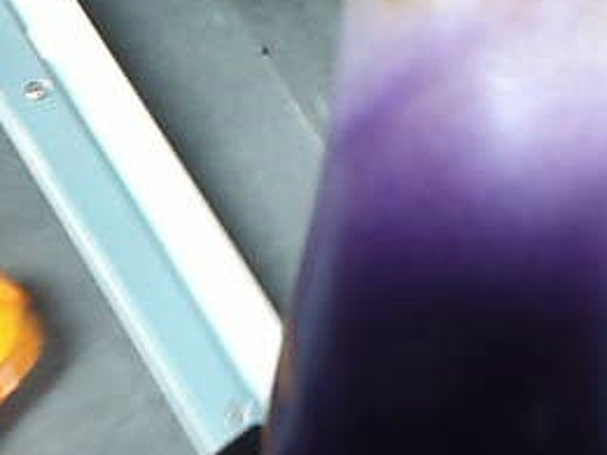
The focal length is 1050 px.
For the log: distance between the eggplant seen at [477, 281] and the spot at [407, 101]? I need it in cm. 1.7
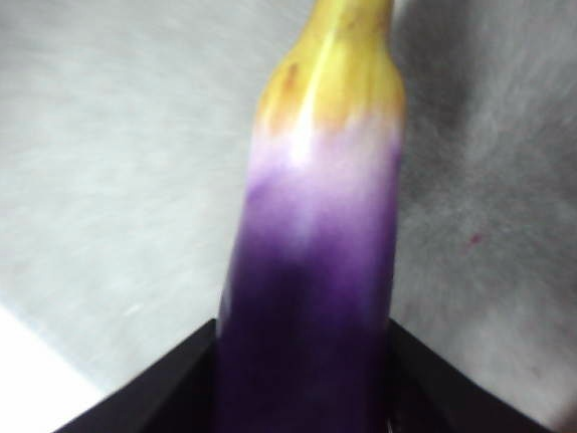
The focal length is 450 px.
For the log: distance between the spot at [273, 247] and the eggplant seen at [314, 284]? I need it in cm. 1.0
